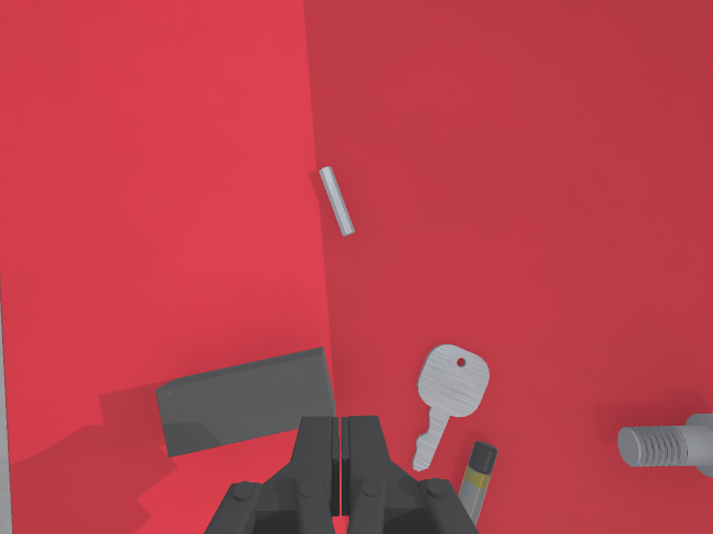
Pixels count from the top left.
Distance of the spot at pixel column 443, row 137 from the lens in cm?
21.6 cm or so.
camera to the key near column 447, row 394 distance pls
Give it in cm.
That's 20.7 cm.
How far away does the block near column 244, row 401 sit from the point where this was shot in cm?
It's about 18.2 cm away.
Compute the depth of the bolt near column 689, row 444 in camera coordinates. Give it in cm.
The bolt near column 689, row 444 sits about 19.4 cm away.
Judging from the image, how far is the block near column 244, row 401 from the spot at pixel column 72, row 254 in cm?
Around 9.9 cm, point to point.
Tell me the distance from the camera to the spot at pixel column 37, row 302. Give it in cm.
Close to 20.4 cm.
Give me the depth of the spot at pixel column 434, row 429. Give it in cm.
Depth: 20.6 cm.
